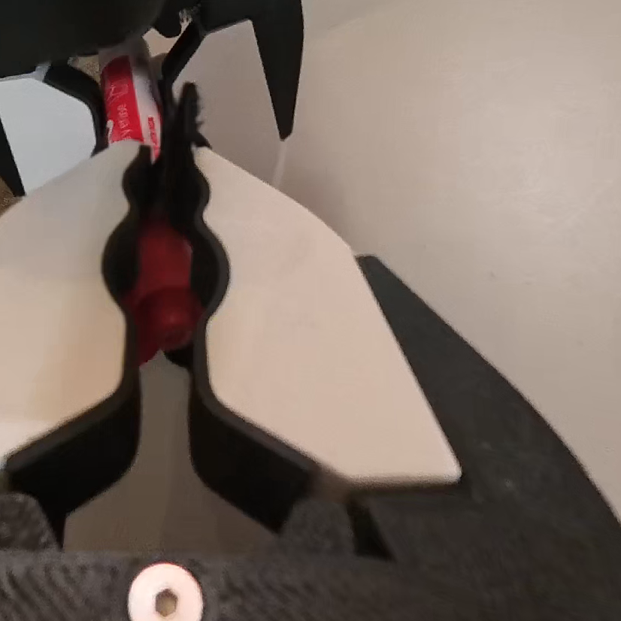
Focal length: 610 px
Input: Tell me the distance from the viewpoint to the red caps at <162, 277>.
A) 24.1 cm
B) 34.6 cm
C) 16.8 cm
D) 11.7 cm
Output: D
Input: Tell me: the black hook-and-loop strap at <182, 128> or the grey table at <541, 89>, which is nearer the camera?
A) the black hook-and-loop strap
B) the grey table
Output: A
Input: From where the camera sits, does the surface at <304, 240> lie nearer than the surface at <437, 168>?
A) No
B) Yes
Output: B
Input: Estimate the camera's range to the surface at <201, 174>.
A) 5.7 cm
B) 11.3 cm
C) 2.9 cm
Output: B
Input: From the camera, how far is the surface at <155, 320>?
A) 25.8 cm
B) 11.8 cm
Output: B
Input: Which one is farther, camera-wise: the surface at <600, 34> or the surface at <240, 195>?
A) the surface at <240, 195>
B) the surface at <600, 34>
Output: B
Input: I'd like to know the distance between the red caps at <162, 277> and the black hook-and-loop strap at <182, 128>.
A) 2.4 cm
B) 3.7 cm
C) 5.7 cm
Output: B
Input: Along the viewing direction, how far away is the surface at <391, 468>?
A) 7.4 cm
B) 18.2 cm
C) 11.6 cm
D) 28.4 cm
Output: A
